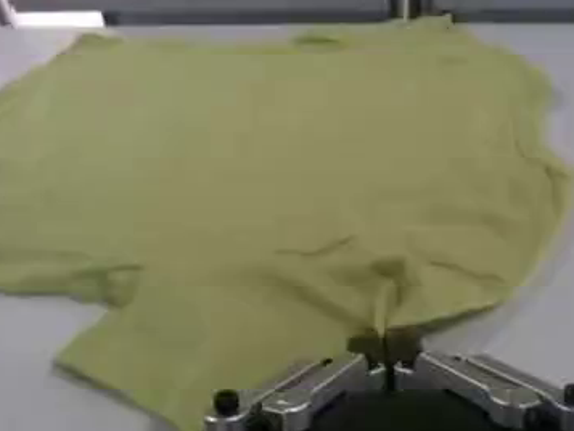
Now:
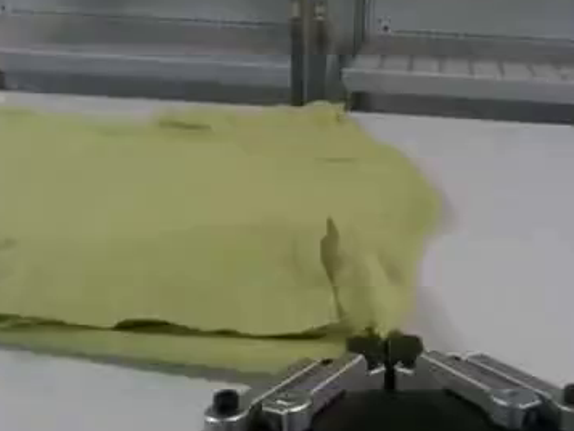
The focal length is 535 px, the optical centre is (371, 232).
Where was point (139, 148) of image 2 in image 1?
[289, 61]
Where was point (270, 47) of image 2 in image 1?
out of view
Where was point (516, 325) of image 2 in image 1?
out of view
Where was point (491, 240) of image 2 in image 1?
out of view
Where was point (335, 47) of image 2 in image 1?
out of view
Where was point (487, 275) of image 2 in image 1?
out of view
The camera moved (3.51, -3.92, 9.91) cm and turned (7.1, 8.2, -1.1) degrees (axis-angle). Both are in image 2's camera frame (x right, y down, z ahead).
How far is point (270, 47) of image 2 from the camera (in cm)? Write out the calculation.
In image 1: out of view, so can't triangulate
Depth ≈ 113.7 cm
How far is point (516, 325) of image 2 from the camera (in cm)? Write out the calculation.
In image 1: out of view, so can't triangulate
Depth ≈ 26.7 cm
